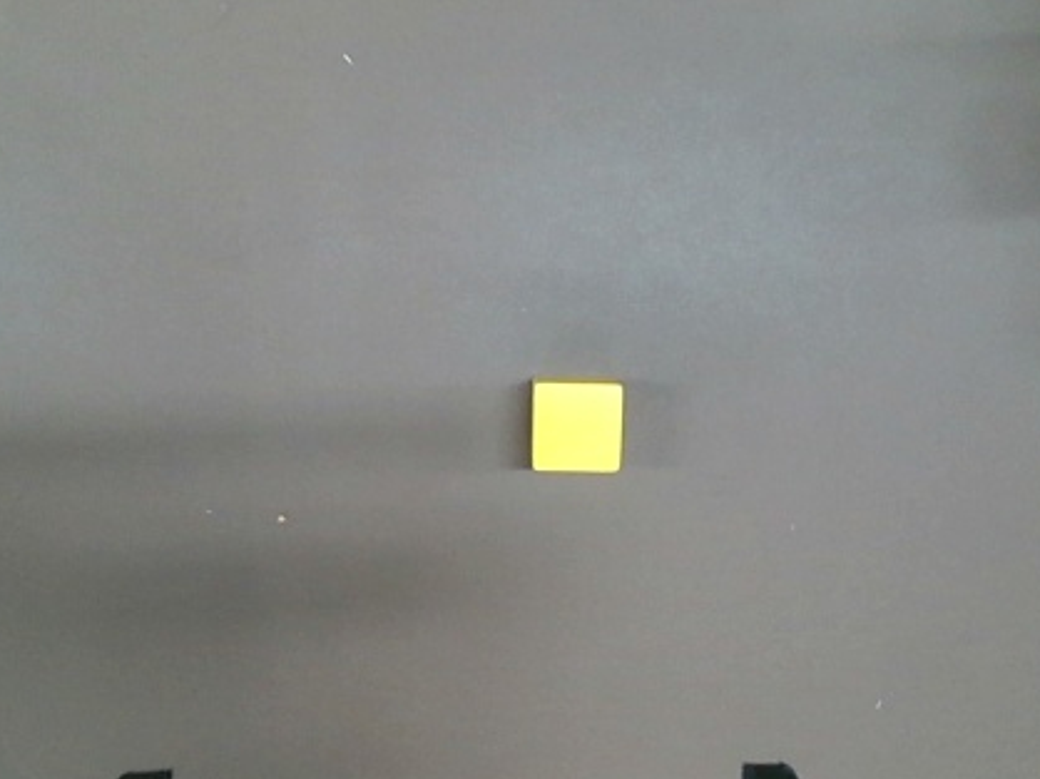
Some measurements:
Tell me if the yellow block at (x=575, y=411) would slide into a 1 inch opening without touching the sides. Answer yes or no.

No

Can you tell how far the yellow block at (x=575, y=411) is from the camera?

20.9 inches

